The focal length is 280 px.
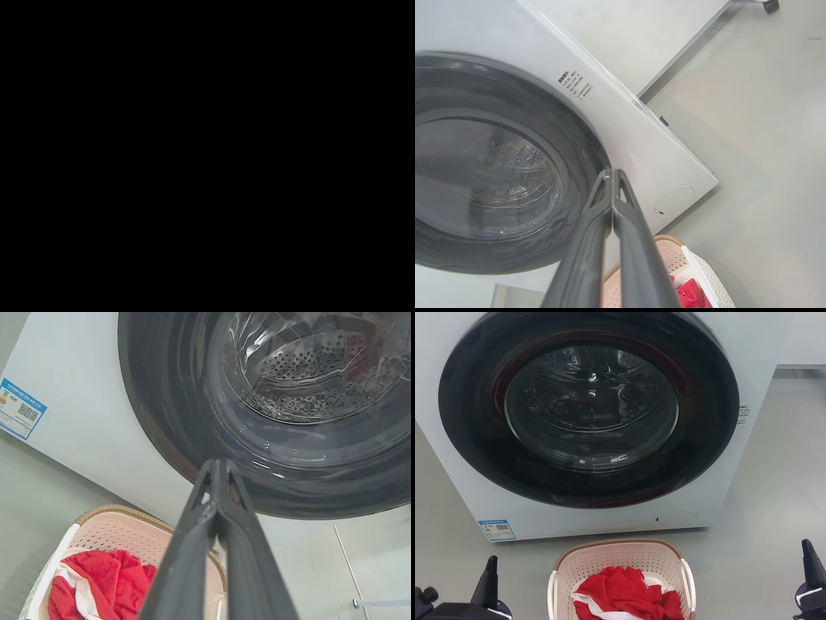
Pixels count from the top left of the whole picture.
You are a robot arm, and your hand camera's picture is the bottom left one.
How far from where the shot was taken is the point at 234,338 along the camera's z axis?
0.355 m

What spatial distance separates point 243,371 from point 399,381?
0.688 ft

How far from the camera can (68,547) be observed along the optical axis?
1.498ft

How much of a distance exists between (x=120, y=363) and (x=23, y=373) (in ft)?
0.532

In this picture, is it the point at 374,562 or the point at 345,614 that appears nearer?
the point at 345,614

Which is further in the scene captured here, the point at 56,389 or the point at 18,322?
the point at 18,322

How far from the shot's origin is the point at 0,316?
1.979ft

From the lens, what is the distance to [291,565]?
1020 millimetres

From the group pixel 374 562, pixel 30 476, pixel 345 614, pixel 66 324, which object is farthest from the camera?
pixel 374 562

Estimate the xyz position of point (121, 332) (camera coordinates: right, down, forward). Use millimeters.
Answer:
(-99, -158, 328)

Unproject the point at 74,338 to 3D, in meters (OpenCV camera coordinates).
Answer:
(-0.172, -0.168, 0.366)

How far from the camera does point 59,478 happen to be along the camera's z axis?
21.82 inches

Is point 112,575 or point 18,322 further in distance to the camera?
point 18,322

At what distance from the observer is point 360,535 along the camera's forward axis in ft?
5.239

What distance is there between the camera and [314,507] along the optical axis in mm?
464

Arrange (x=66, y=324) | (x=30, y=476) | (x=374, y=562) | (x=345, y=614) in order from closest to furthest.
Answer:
(x=66, y=324) → (x=30, y=476) → (x=345, y=614) → (x=374, y=562)

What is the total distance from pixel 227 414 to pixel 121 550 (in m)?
0.308

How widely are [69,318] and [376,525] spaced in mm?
2090

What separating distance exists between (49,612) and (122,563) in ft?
0.431

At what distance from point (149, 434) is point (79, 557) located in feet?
0.779

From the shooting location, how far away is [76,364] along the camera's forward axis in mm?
393

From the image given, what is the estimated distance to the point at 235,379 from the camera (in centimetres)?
40.5

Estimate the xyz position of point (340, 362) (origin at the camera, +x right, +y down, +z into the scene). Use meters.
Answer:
(0.185, -0.142, 0.372)
